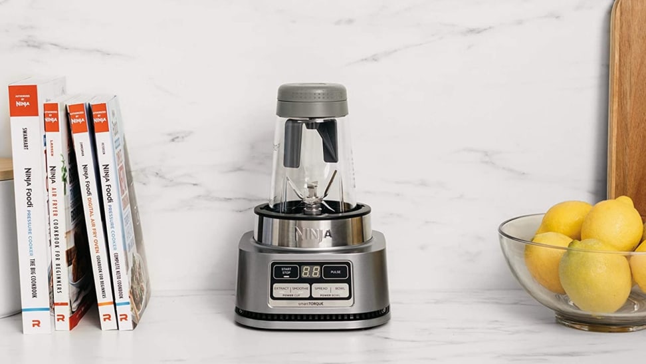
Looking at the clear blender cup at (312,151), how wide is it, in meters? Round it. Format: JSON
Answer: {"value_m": 0.09}
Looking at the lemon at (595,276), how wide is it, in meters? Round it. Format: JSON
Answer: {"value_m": 0.07}
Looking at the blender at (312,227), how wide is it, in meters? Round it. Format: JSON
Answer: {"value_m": 0.15}
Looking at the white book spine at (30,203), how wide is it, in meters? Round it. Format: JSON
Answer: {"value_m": 0.03}
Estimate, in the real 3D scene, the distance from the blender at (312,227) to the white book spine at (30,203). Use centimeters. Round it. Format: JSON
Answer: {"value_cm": 29}
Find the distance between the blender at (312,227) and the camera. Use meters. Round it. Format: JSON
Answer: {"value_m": 1.18}
